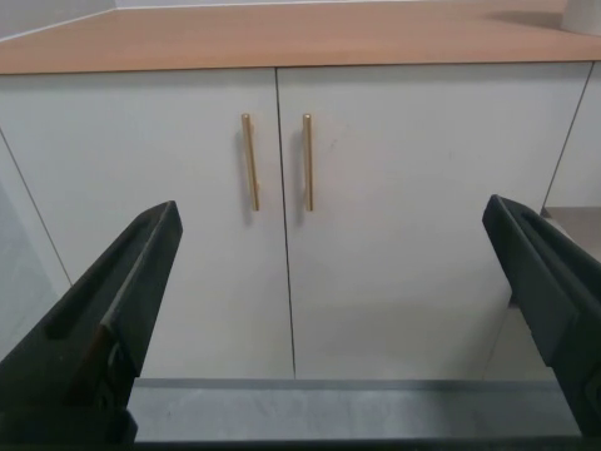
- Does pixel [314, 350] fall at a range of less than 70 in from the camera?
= yep
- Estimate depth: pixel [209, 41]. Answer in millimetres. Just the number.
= 574
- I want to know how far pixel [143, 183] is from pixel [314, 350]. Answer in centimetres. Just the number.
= 45.8
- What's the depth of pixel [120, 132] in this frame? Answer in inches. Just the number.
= 22.2
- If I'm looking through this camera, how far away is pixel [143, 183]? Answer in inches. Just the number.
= 24.0
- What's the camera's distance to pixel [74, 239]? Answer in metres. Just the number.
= 0.674
